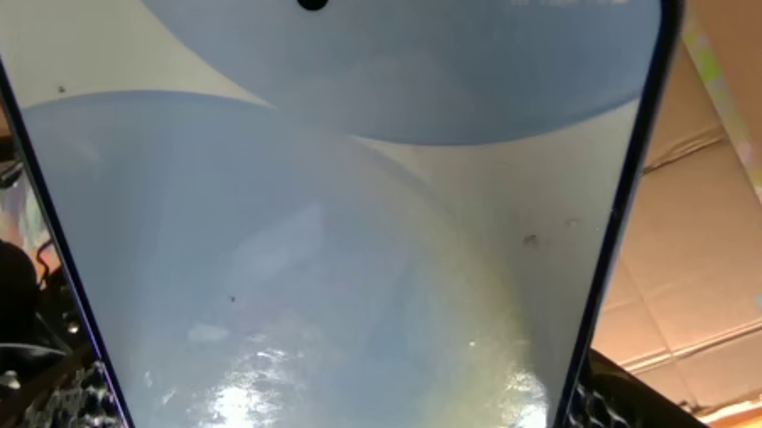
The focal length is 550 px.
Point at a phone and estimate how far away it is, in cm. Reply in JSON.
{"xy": [333, 114], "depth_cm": 6.4}
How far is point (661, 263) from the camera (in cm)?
88.0
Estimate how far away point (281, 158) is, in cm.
6.7
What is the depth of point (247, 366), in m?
0.085
